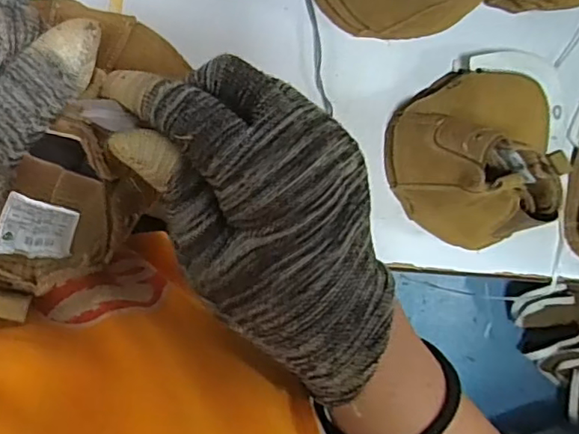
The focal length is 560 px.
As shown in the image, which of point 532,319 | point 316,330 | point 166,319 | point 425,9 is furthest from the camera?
point 532,319

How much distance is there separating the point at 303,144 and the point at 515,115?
0.52 metres

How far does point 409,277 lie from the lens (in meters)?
1.62

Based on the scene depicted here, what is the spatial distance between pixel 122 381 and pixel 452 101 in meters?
0.54

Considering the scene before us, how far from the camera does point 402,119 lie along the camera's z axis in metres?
0.65

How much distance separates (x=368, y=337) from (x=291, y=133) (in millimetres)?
87

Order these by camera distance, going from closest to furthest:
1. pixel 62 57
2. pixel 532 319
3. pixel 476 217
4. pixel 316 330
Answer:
pixel 62 57
pixel 316 330
pixel 476 217
pixel 532 319

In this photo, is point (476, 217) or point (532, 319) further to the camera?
point (532, 319)

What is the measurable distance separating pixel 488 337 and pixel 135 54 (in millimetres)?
1659

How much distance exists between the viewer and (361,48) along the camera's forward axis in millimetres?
669

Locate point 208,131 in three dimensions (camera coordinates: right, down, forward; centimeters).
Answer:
(-2.9, -3.1, 19.6)

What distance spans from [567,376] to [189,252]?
1875 mm

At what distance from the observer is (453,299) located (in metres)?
1.76

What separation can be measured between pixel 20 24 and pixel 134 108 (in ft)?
0.17

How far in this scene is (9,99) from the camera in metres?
0.17

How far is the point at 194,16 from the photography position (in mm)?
603

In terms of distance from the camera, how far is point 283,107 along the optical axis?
0.695 ft

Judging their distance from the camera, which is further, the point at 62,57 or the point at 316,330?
the point at 316,330

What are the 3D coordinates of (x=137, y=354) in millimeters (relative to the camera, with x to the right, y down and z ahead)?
(-64, 56, 232)

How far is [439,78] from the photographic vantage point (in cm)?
70.4

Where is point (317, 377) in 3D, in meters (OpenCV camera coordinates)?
(0.009, 0.062, 0.239)

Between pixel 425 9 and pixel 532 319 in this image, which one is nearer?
pixel 425 9

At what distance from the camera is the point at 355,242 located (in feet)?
0.74
